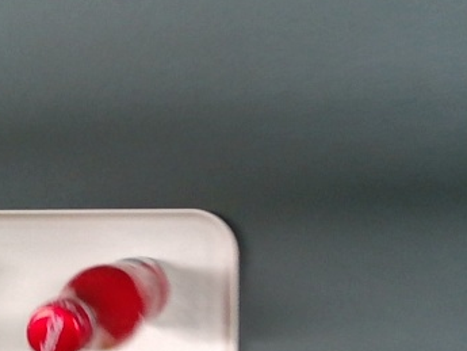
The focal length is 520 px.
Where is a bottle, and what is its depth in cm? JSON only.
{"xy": [106, 301], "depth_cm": 27.6}
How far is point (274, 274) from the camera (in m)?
0.401
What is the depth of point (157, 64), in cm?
41.2
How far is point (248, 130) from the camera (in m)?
0.403
